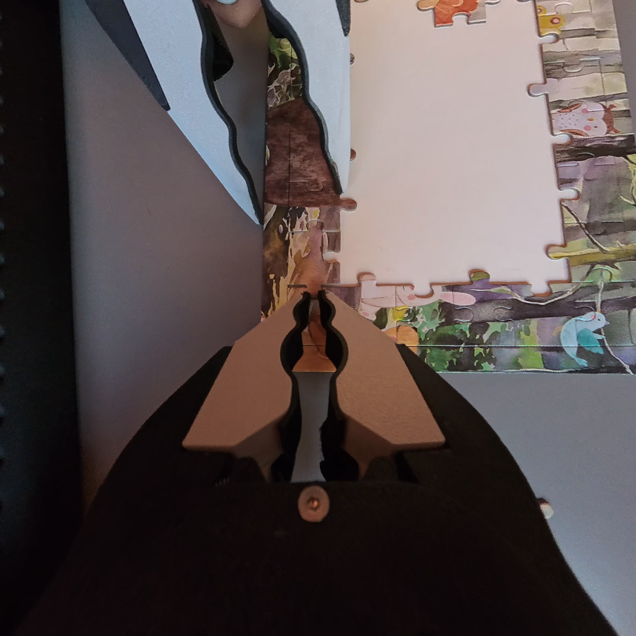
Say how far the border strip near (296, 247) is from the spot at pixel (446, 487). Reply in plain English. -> The border strip near (296, 247) and the spot at pixel (446, 487) are 139 mm apart.
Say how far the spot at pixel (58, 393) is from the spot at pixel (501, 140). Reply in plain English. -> The spot at pixel (58, 393) and the spot at pixel (501, 140) are 301 mm apart.
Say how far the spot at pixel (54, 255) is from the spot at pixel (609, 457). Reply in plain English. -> The spot at pixel (54, 255) and the spot at pixel (609, 457) are 332 mm apart.
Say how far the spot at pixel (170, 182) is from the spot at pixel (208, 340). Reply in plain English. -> The spot at pixel (170, 182) and the spot at pixel (208, 340) are 109 mm apart.
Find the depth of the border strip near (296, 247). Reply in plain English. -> The border strip near (296, 247) lies at roughly 163 mm from the camera.
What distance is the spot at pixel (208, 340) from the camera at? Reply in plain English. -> In this image, the depth of the spot at pixel (208, 340) is roughly 160 mm.
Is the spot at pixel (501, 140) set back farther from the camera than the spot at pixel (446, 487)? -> Yes.
